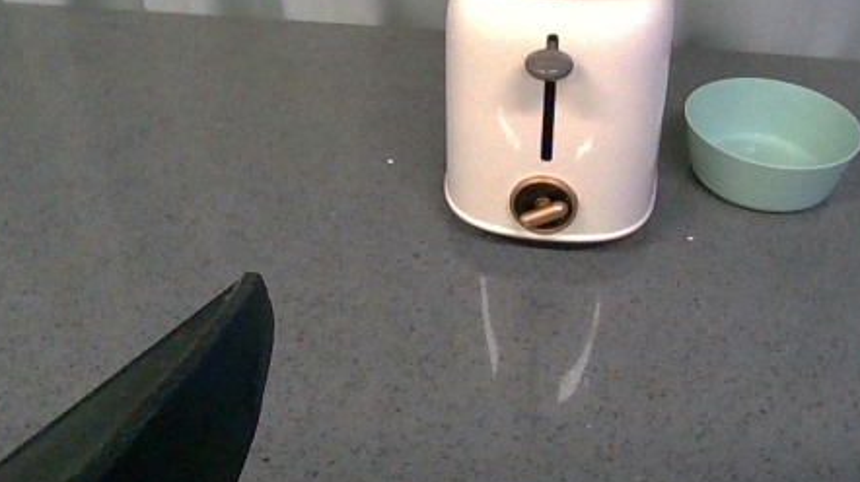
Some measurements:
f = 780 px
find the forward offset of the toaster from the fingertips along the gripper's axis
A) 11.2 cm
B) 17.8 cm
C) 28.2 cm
C
